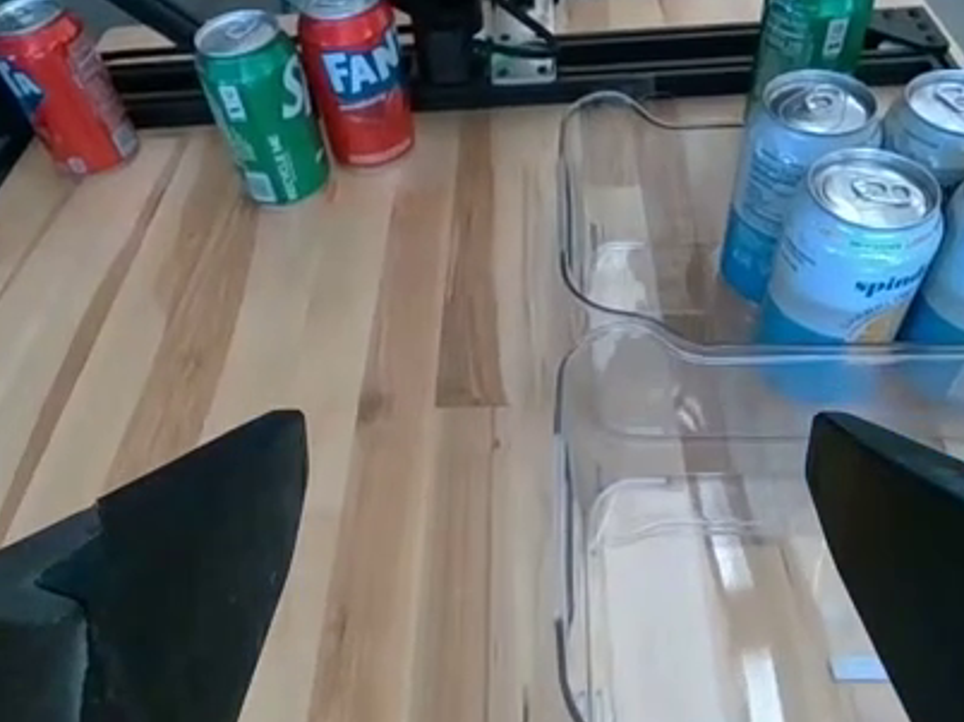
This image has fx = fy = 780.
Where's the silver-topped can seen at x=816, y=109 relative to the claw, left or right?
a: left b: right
b
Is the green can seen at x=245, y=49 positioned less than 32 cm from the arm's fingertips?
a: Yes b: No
b
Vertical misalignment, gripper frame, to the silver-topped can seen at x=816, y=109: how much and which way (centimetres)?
up: 1.8 cm
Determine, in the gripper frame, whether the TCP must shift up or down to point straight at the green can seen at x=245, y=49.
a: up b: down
a
